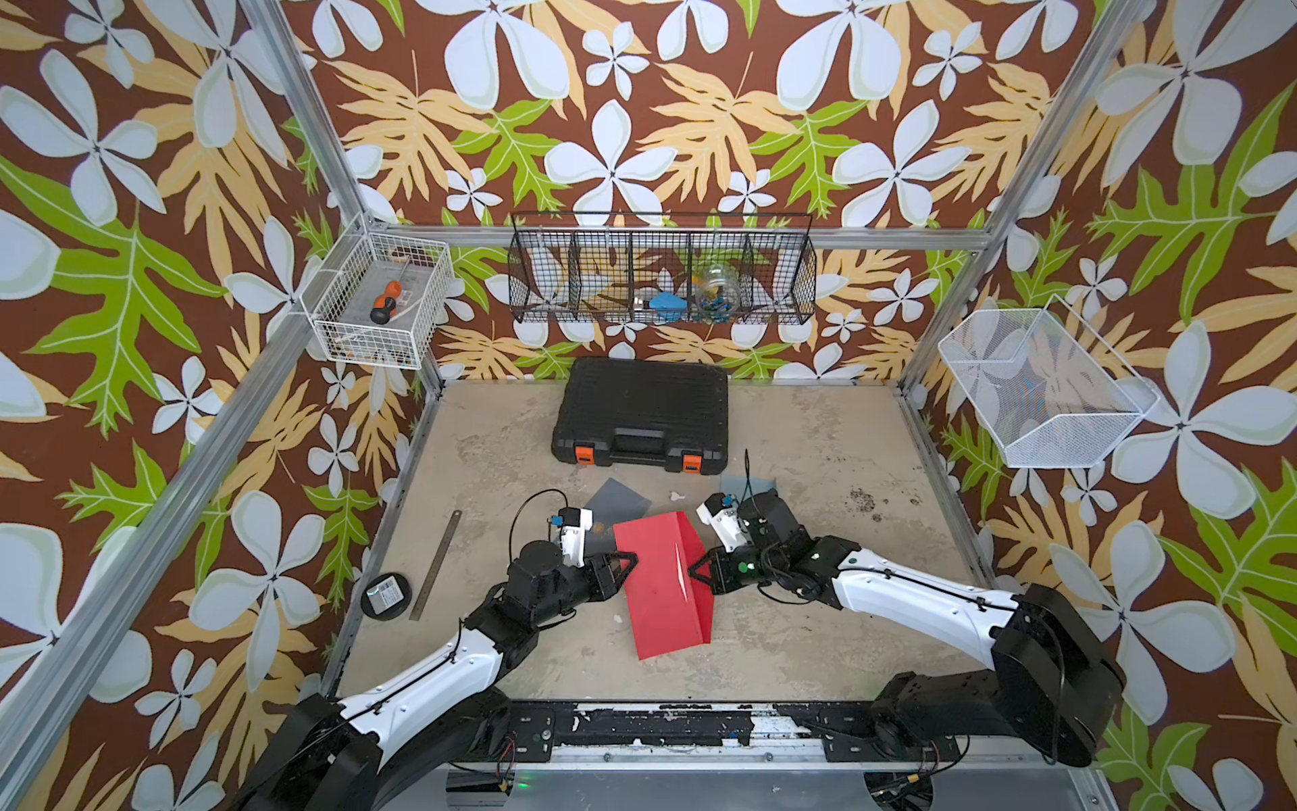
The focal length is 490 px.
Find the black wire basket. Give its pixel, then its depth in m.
(602, 267), 0.983 m
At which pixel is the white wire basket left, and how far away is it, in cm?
(377, 299), 82.2 cm
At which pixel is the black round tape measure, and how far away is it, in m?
(386, 595), 0.878 m
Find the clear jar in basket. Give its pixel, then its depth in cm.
(717, 290), 99.7 cm
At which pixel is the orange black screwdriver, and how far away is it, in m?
(385, 307), 0.808 m
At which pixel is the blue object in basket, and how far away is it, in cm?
(669, 307), 95.9 cm
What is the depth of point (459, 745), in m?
0.610
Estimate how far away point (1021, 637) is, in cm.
43.4
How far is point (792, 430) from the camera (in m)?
1.149
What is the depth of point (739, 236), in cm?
93.8
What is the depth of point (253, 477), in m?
0.684
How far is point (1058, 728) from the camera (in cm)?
42.1
